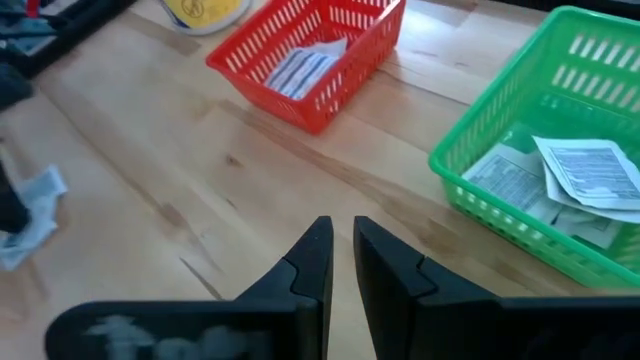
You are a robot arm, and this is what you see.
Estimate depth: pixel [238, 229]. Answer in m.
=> 0.247 metres.
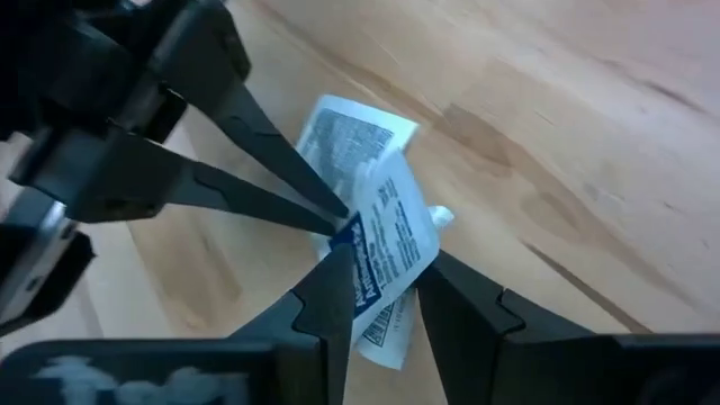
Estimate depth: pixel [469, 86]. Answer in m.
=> 0.128 metres.
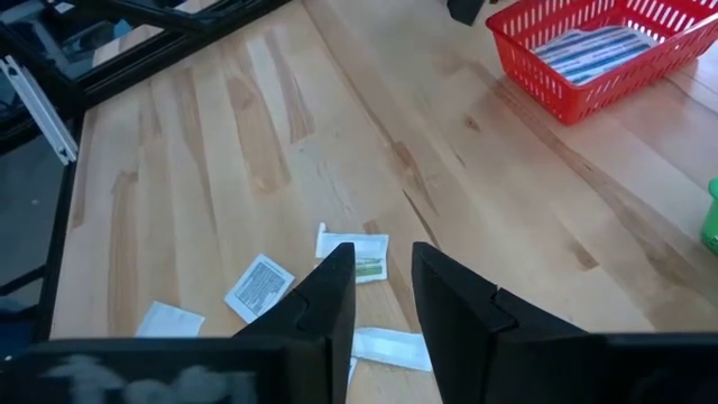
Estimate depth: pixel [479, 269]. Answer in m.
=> 0.261 metres.
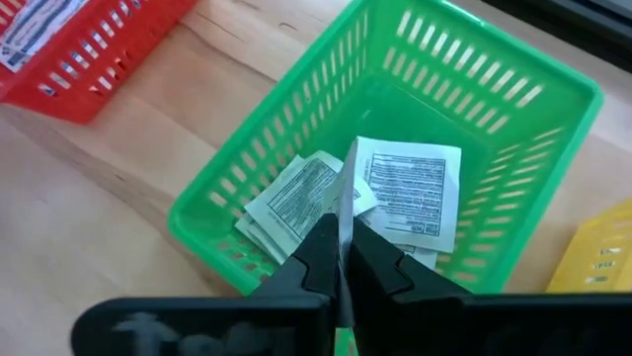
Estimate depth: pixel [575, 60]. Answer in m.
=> 0.201 metres.
